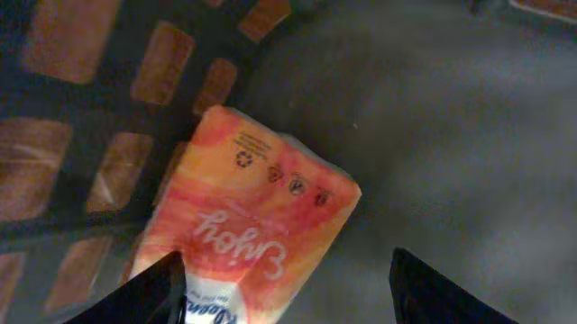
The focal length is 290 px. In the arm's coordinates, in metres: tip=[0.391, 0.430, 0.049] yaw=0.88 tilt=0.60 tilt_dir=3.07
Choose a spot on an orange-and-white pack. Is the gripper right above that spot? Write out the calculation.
Orange-and-white pack: pixel (252, 207)
Going straight down, the gripper lands at: (287, 266)
Error right in the picture ≈ -0.007 m
Error up in the picture ≈ 0.021 m
Picture right, in the arm's axes = (cos(yaw), sin(yaw)) = (cos(0.88), sin(0.88)) = (0.637, 0.771)
Picture up, in the arm's axes = (-sin(yaw), cos(yaw)) = (-0.771, 0.637)
Move = error right × picture right + error up × picture up = -0.007 × (0.637, 0.771) + 0.021 × (-0.771, 0.637) = (-0.021, 0.008) m
Goal = tip + move = (0.391, 0.430) + (-0.021, 0.008) = (0.370, 0.438) m
Distance to move = √((-0.021)² + 0.008²) = 0.022 m
Lined up (within 0.02 m)? 0.022 ≥ 0.02, so no
